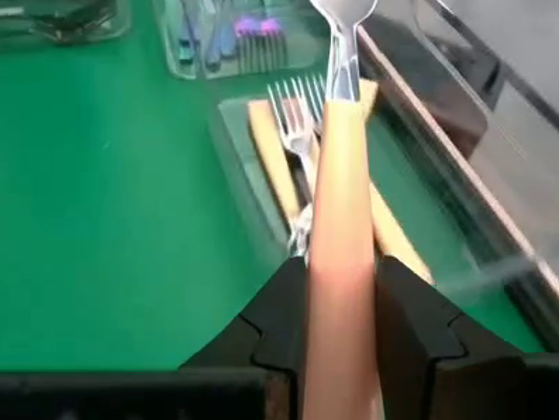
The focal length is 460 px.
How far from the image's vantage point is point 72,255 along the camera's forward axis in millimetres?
314

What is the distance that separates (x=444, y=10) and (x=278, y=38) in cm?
205.1

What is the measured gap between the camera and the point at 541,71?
1.925 m

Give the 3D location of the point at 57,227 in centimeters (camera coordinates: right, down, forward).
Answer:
(-15.9, 1.3, 32.6)

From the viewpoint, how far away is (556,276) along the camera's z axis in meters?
0.313

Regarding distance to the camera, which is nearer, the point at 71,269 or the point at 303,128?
the point at 71,269

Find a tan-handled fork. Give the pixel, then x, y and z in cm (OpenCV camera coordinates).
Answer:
[338, 158], at (1.5, -1.3, 11.9)

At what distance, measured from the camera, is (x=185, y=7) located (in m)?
0.483

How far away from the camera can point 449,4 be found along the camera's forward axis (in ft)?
7.246

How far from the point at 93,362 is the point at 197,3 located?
0.379 metres

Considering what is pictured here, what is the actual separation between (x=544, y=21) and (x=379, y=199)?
2.377 meters

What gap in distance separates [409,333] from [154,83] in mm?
402

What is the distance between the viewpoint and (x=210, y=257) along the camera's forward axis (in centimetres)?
32.3

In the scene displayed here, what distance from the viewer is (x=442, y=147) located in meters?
0.377

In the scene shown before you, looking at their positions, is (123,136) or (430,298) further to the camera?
(123,136)

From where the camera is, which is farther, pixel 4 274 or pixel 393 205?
pixel 393 205

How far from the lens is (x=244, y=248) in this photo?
32.9 centimetres

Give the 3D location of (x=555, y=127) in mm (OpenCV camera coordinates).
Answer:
(1041, -311, 1695)
